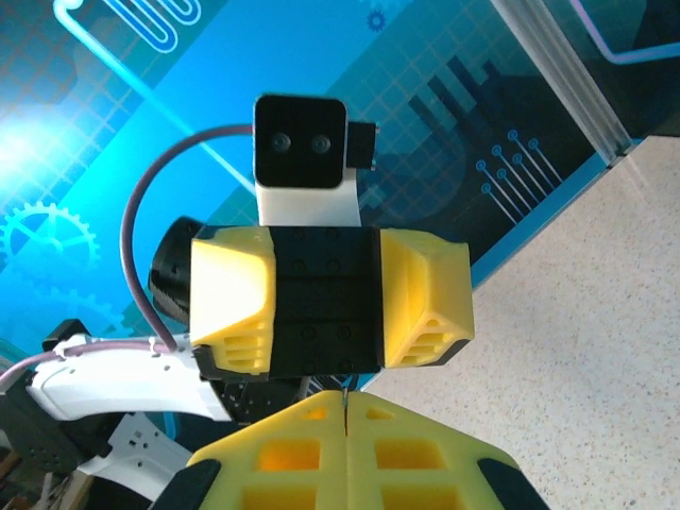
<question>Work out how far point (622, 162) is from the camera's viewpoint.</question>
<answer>664 mm</answer>
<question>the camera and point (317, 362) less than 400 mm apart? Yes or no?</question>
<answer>Yes</answer>
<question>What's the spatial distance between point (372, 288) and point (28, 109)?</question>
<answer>696 mm</answer>
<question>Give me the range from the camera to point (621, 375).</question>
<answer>437 mm</answer>
